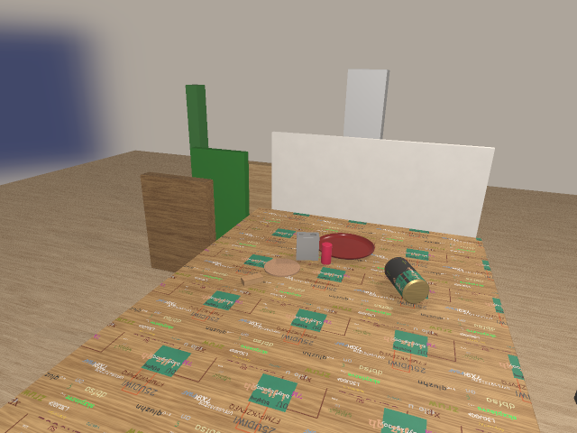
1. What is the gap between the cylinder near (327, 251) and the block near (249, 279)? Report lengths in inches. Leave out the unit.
7.4
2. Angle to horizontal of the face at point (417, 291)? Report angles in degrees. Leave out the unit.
90
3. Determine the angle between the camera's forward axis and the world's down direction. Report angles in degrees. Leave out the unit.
69
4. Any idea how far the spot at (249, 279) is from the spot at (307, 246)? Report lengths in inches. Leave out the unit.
8.2
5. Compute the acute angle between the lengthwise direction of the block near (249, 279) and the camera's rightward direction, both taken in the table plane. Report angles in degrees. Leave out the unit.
28
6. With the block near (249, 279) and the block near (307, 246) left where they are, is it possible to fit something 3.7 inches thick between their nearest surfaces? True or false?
True.
